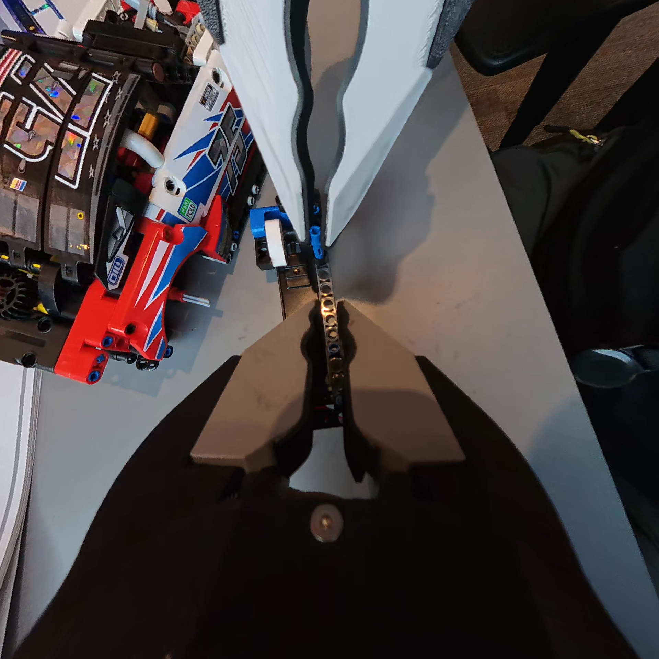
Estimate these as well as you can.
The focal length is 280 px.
The photo places the point at (467, 516) at a depth of 5 cm.
Looking through the camera, the point at (485, 292) is about 17 cm away.
In camera coordinates, the point at (194, 444) has a depth of 7 cm.
The real-world distance between the point at (485, 292) and the point at (412, 556) is approximately 16 cm.
In the comparison between the point at (390, 290) and the point at (105, 307), the closer to the camera is the point at (105, 307).
The depth of the point at (638, 42) is 97 cm.
From the look of it, the point at (412, 556) is 5 cm from the camera.
Straight-line distance, the point at (638, 42) to the point at (194, 444): 177 cm.
